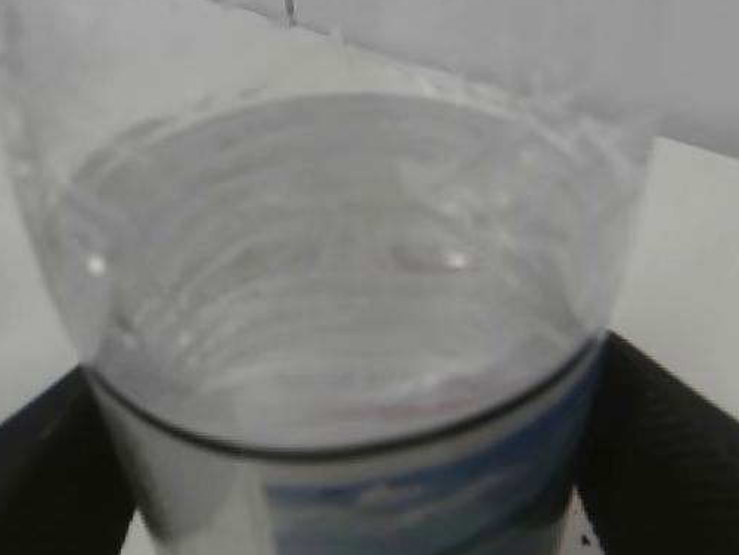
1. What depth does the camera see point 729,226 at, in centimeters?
28.8
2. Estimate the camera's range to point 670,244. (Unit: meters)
0.279
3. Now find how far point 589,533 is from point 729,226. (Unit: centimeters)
15.9
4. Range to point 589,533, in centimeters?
18.5
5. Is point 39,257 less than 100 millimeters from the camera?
No
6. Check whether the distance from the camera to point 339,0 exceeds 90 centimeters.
No
